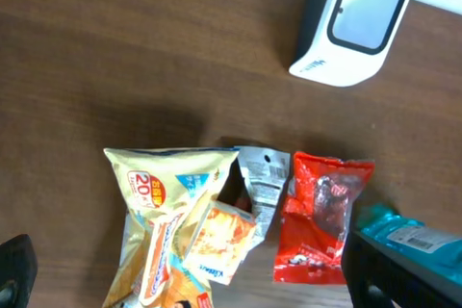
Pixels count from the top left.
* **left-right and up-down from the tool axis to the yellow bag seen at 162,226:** 3 cm to the left, then 12 cm down
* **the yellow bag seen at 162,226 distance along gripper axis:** 14 cm
